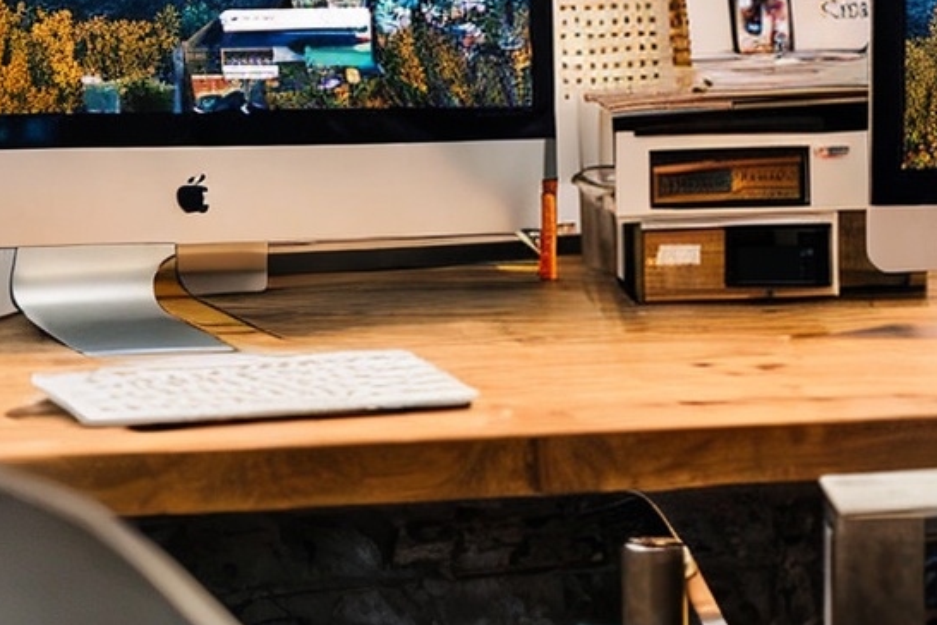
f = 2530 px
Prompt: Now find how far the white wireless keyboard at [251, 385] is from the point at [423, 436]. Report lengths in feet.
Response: 0.5 feet

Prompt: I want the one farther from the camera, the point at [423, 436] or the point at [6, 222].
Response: the point at [6, 222]

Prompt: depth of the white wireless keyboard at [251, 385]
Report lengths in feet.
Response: 6.0 feet

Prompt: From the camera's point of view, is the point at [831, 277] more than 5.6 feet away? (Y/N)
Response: Y

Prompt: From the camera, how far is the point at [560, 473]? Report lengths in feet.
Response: 5.7 feet

